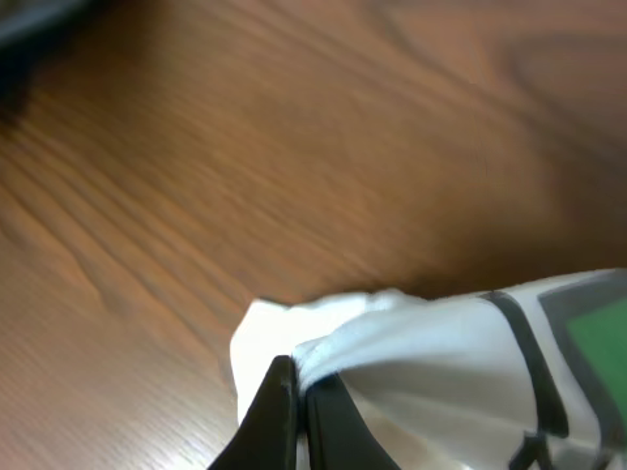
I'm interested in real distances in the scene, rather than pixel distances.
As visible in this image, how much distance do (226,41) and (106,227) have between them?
0.477 feet

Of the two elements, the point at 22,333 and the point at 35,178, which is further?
the point at 35,178

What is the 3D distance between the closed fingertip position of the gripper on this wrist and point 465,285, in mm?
148

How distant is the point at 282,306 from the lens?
22.4 centimetres

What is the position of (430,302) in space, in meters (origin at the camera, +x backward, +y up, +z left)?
(-0.214, -0.034, -0.058)

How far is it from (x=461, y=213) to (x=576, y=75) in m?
0.108

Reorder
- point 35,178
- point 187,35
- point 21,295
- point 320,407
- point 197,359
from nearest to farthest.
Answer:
1. point 320,407
2. point 197,359
3. point 21,295
4. point 35,178
5. point 187,35

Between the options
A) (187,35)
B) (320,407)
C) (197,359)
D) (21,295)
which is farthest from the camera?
(187,35)

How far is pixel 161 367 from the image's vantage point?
222 millimetres

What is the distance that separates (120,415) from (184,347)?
4.7 cm

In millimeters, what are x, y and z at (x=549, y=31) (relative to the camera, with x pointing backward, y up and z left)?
(-255, 121, -140)

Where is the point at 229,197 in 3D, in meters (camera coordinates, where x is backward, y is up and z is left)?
(-0.246, 0.022, 0.049)

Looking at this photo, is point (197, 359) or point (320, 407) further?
point (197, 359)

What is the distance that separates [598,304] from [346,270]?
0.394ft

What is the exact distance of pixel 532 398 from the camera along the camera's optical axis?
0.620 ft

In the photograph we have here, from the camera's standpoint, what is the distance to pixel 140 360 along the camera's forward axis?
8.81 inches

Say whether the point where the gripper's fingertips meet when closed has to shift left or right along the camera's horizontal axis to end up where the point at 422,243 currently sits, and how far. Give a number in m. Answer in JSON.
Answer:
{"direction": "right", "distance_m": 0.061}

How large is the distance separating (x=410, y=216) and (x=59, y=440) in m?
0.220

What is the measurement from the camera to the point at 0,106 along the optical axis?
0.935 feet

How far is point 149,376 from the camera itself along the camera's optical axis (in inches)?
8.69

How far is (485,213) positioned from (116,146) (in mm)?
224

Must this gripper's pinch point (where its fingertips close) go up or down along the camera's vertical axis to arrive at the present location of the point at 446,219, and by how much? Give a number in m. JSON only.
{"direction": "up", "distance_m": 0.042}

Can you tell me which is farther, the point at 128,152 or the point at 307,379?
the point at 128,152

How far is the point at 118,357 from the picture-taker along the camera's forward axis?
225mm

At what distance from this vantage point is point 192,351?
22.2 centimetres

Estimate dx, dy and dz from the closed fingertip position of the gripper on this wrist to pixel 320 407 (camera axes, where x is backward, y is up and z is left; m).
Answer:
(0.026, 0.006, -0.005)

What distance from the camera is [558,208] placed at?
0.224m
